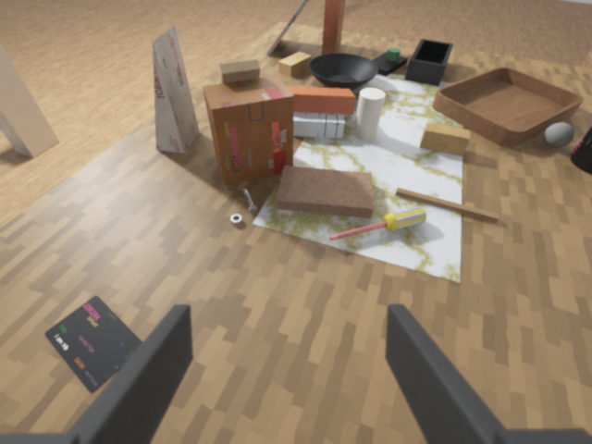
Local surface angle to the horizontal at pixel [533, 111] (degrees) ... 0 deg
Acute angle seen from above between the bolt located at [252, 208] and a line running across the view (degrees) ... 69 deg
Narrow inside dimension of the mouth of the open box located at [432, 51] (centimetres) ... 5.6 cm
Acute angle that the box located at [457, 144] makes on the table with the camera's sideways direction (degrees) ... 19 deg
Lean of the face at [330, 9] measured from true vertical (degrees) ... 0 deg
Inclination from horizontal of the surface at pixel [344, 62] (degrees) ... 46 deg
